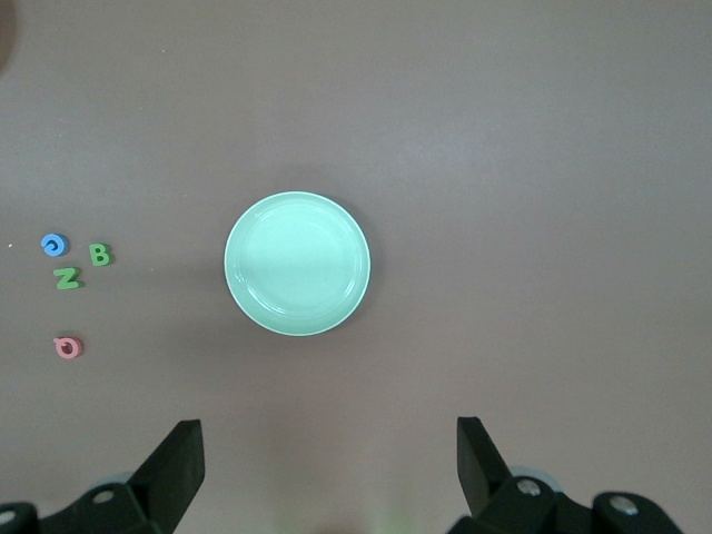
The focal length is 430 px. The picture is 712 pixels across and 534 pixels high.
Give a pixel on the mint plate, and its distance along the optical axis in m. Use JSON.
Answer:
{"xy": [296, 263], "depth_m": 0.606}

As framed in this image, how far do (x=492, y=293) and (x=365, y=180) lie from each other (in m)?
0.24

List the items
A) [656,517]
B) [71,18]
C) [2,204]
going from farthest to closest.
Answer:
1. [2,204]
2. [71,18]
3. [656,517]

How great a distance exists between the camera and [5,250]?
613mm

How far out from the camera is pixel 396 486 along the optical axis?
2.174ft

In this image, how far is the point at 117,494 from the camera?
104 millimetres

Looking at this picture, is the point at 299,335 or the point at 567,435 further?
the point at 567,435

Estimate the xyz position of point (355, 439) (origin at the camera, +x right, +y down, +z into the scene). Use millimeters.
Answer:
(-5, 260, 651)

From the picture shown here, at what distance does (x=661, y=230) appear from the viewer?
1.948 feet

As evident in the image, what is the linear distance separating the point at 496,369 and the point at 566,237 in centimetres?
21.4

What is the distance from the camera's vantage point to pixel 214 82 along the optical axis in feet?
1.88

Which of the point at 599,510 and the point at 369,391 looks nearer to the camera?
the point at 599,510

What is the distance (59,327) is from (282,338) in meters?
0.33

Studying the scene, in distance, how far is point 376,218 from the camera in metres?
0.60

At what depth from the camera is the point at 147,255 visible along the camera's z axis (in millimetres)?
611

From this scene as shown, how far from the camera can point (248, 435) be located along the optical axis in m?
0.65

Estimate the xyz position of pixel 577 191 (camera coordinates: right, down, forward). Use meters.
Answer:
(0.301, -0.106, 0.587)

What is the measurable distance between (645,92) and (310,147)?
0.45 metres
